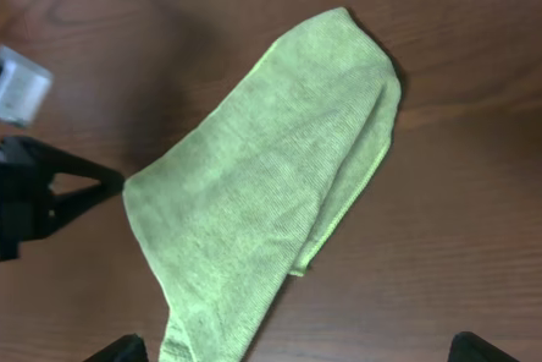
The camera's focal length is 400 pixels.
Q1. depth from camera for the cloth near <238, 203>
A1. ~0.343 m

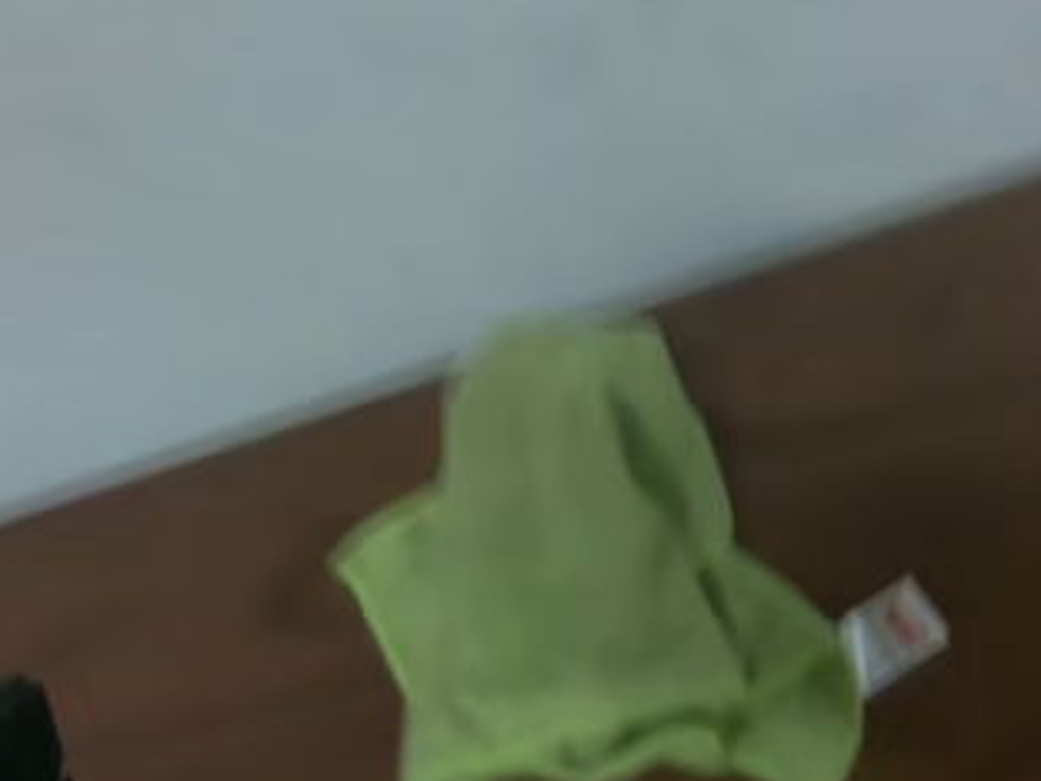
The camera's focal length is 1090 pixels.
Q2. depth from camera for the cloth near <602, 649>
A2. ~0.320 m

